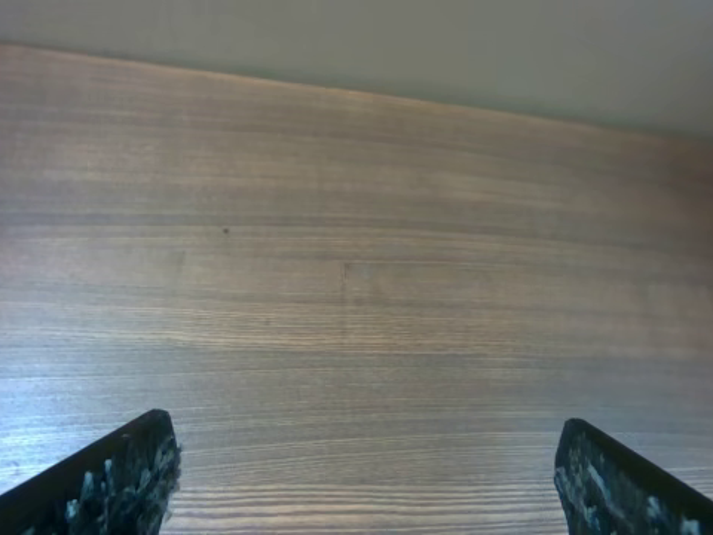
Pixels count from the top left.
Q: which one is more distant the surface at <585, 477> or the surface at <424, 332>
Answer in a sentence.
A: Checking the surface at <585, 477> against the surface at <424, 332>, the farther from the camera turns out to be the surface at <424, 332>.
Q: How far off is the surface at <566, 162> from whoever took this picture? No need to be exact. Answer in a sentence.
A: The surface at <566, 162> appears at a camera distance of 677 millimetres.
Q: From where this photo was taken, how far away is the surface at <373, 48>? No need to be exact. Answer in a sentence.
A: The range from the camera to the surface at <373, 48> is 626 millimetres.
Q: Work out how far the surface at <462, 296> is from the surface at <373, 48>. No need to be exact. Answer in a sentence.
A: Taking depth into account, the surface at <462, 296> and the surface at <373, 48> are 346 millimetres apart.
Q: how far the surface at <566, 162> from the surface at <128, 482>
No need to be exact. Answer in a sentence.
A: The vector from the surface at <566, 162> to the surface at <128, 482> has a length of 711 millimetres.
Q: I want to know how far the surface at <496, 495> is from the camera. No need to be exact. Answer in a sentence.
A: Relative to the camera, the surface at <496, 495> sits at a depth of 426 millimetres.
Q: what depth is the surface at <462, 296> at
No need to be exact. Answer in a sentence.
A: Judging by eye, the surface at <462, 296> is 528 millimetres from the camera.
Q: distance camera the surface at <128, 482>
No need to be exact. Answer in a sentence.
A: In camera coordinates, the surface at <128, 482> has a depth of 79 millimetres.
